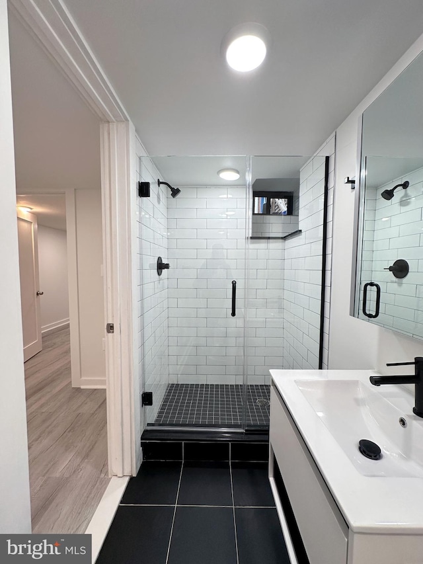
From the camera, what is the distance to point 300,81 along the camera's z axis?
3.80 feet

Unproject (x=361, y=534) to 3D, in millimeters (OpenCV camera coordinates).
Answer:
(340, 571, 547)

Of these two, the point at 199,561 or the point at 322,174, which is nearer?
the point at 199,561

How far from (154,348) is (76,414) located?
1.09m

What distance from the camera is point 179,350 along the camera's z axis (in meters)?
2.52

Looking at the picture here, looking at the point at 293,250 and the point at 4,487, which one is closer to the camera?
the point at 4,487

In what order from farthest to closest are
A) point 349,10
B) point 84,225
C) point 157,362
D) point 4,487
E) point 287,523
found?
point 84,225 → point 157,362 → point 287,523 → point 349,10 → point 4,487

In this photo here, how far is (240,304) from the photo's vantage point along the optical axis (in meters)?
2.41

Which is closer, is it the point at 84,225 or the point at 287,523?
the point at 287,523

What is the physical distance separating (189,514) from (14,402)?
129cm

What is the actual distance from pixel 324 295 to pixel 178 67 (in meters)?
1.58

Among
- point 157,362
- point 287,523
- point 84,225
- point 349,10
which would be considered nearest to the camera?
point 349,10

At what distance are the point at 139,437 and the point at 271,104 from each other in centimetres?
226

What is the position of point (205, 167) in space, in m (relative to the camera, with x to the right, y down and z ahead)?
(-0.05, -0.97, 2.05)

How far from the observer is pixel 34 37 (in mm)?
911

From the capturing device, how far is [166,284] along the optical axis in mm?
2424

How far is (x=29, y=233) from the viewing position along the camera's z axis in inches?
151

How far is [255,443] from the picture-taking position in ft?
5.75

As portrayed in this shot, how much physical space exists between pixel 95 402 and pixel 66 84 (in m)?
2.68

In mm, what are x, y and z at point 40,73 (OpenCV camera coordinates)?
(-790, -963, 1120)

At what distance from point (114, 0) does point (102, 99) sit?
486 millimetres

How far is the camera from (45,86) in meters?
1.20

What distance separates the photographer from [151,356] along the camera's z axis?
2.04 m
